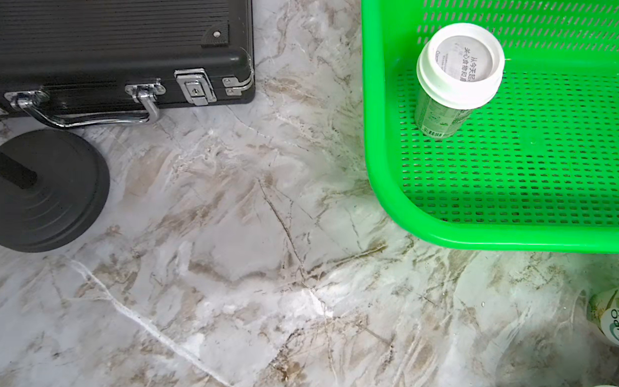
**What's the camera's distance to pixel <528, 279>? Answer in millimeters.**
around 290 millimetres

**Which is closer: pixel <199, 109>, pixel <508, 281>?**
pixel <508, 281>

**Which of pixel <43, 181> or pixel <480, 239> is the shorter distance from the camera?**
pixel <480, 239>

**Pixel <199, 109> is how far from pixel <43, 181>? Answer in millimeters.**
around 150 millimetres

